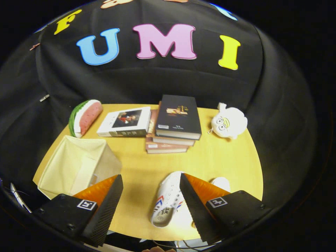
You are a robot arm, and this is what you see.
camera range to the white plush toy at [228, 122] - 503 millimeters
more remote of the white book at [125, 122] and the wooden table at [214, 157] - the white book
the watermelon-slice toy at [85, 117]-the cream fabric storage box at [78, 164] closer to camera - the cream fabric storage box
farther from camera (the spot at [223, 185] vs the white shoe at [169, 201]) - the spot at [223, 185]
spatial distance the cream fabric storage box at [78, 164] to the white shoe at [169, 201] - 424 millimeters
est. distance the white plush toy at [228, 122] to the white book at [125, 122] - 497 millimeters
